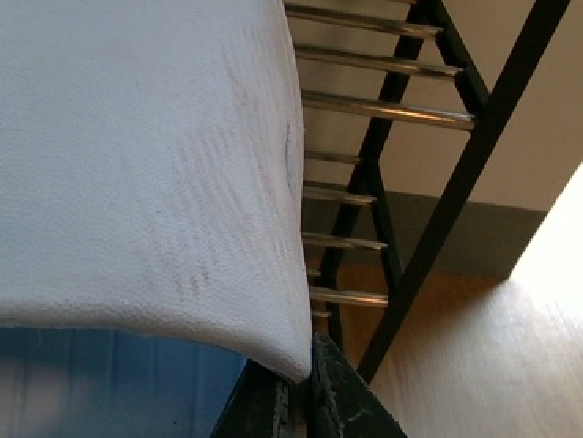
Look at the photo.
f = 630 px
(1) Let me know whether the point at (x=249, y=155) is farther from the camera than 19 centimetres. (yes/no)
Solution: No
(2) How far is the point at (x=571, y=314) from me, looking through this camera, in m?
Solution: Roughly 0.803 metres
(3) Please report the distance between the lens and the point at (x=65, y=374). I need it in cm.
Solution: Roughly 12.2 centimetres
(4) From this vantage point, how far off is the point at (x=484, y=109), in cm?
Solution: Roughly 38.0 centimetres
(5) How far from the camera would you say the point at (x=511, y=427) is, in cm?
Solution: Roughly 65.4 centimetres
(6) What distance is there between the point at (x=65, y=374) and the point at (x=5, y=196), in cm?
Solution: Roughly 6.5 centimetres
